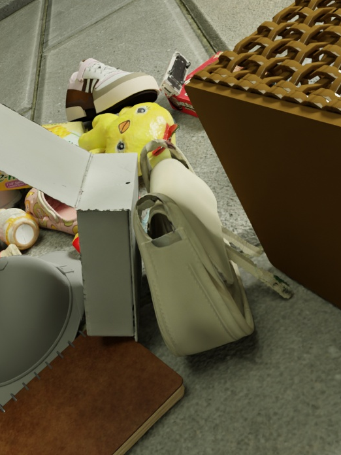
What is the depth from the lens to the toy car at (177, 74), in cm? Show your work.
Edges: (183, 56), (166, 96)
True size parallel to the image plane ≈ 8.0 cm
Apparent size = √((183 − 166)² + (96 − 56)²) = 43 px
Focal length ≈ 600 px
Depth = focal length × true size / apparent size = 600 × 8.0 / 43 = 111.6 cm
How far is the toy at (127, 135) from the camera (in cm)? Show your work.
Edges: (78, 138), (174, 138)
True size parallel to the image plane ≈ 15.6 cm
Apparent size = 174 − 78 = 96 px
Depth = focal length × true size / apparent size = 600 × 15.6 / 96 = 97.5 cm
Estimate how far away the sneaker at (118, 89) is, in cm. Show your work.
Edges: (65, 109), (157, 82)
True size parallel to the image plane ≈ 18.0 cm
Apparent size = √((157 − 65)² + (109 − 82)²) = 96 px
Depth = focal length × true size / apparent size = 600 × 18.0 / 96 = 112.5 cm
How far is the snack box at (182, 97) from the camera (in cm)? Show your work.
Edges: (217, 52), (192, 116)
True size parallel to the image plane ≈ 12.0 cm
Apparent size = √((217 − 192)² + (116 − 52)²) = 69 px
Depth = focal length × true size / apparent size = 600 × 12.0 / 69 = 104.3 cm
